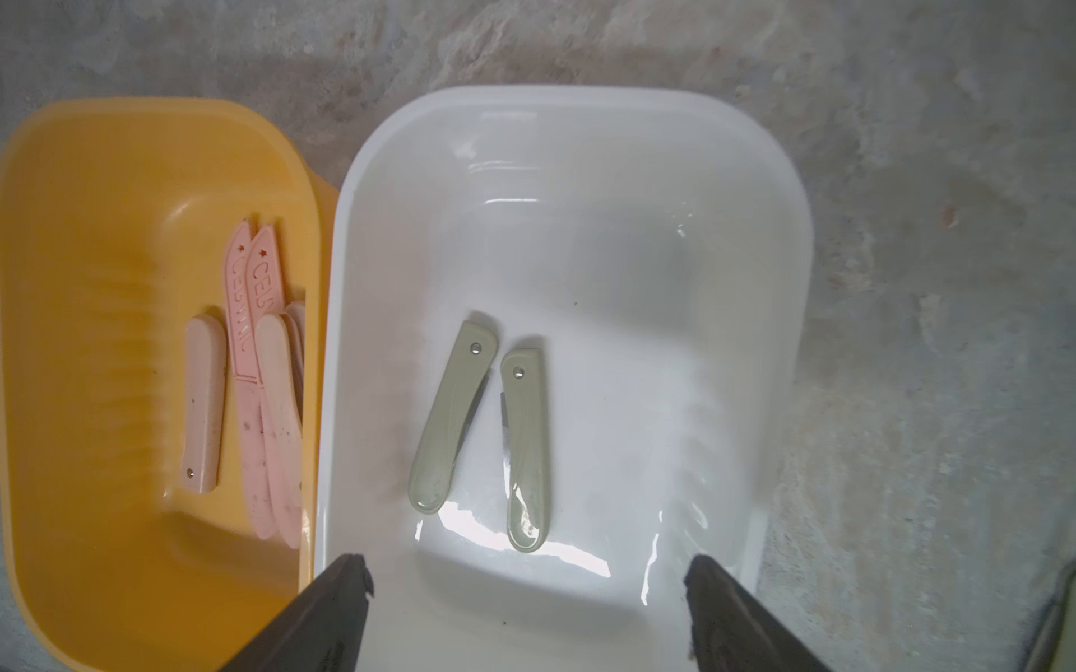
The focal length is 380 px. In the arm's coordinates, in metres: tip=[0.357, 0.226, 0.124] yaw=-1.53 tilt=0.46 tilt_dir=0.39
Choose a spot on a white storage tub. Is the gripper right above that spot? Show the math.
White storage tub: at (603, 218)
Spot straight below the gripper: (559, 448)
Error right in the picture ~ 0.022 m
Error up in the picture ~ 0.110 m
Picture right, in the arm's axes = (cos(yaw), sin(yaw)) = (cos(-1.53), sin(-1.53)) = (0.041, -0.999)
Picture up, in the arm's axes = (-sin(yaw), cos(yaw)) = (0.999, 0.041)
Move = error right * picture right + error up * picture up = 0.022 * (0.041, -0.999) + 0.110 * (0.999, 0.041) = (0.111, -0.017) m
New position = tip + move = (0.357, 0.226) + (0.111, -0.017) = (0.468, 0.209) m
Distance to move = sqrt(0.111**2 + (-0.017)**2) = 0.112 m
Lined up (within 0.02 m)? 0.112 >= 0.02, so no
